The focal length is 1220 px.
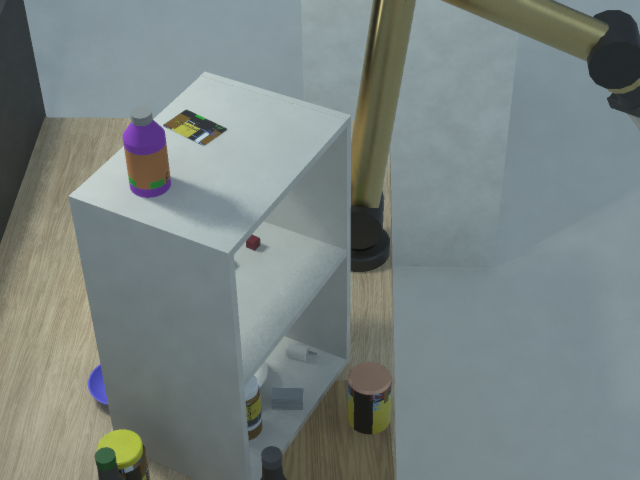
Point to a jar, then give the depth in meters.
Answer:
[127, 453], 1.895 meters

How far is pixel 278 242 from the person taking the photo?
80.62 inches

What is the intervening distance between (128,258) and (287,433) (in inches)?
19.71

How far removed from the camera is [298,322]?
2208mm

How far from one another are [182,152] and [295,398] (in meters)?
0.527

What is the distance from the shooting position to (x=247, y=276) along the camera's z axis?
1985 millimetres

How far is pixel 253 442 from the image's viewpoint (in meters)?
2.063

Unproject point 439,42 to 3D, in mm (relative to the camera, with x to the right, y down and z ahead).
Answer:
(297, -492, 3029)

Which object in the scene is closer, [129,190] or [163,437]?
[129,190]

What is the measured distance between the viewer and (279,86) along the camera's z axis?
423.3cm

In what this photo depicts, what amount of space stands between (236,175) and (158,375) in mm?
356

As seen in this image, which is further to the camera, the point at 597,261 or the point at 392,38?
the point at 597,261

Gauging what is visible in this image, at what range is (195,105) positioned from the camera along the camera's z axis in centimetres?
189.1

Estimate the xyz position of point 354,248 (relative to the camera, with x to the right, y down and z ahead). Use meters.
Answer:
(0.067, 0.017, 2.373)

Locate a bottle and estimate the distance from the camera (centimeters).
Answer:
(146, 154), 167.1 centimeters

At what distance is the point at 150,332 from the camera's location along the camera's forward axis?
1829 millimetres

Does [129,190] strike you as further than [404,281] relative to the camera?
No

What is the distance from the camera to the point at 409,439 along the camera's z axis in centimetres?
303.8

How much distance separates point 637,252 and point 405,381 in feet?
2.830
